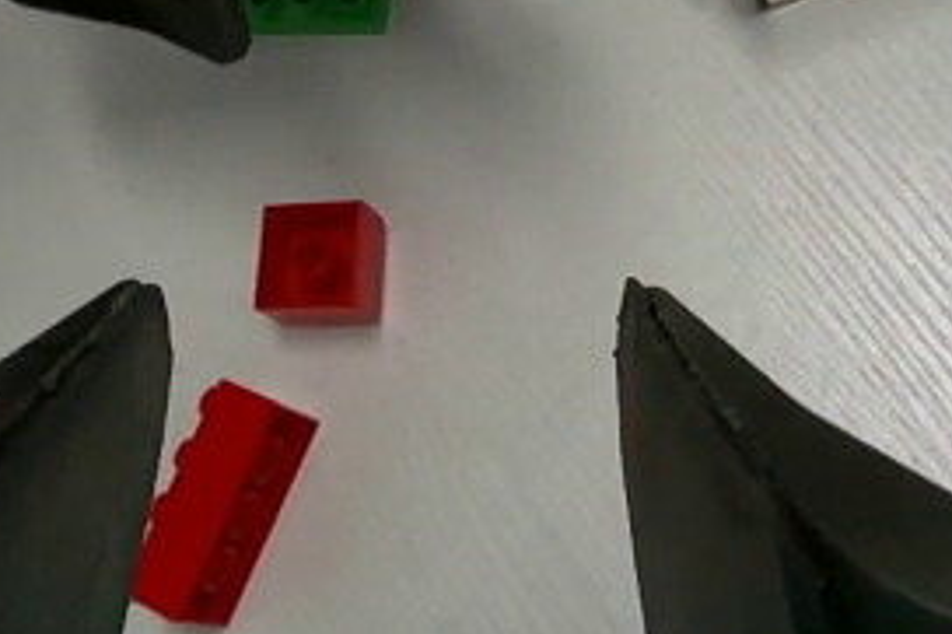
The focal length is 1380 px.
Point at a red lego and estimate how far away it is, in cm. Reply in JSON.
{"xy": [218, 506], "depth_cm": 36.9}
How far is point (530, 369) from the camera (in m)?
0.39
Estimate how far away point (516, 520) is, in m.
0.37
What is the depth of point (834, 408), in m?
0.36
